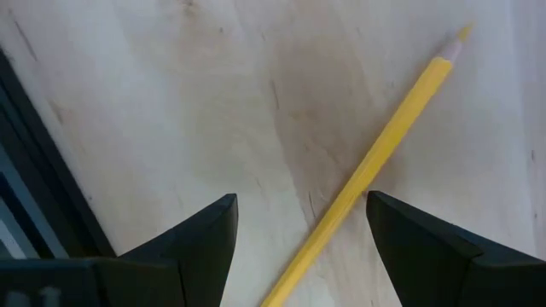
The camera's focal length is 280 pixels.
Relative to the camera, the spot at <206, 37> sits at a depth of 103 mm.
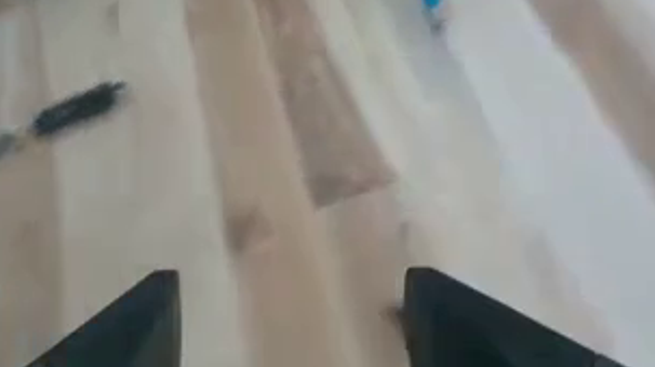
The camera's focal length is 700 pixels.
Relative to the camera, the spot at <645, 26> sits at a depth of 342 mm.
